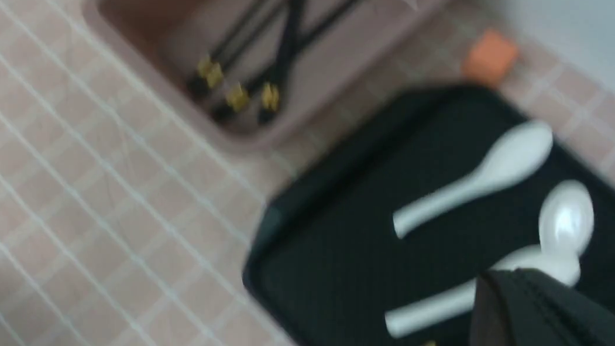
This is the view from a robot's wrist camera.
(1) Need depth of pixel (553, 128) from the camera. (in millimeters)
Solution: 492 mm
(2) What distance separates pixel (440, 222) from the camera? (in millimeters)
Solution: 464 mm
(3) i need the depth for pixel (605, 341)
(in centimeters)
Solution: 9 cm
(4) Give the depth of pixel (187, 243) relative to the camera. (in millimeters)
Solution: 458 mm
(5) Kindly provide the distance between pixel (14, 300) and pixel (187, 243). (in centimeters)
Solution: 15 cm
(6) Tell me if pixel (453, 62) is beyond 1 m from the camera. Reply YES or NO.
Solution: NO
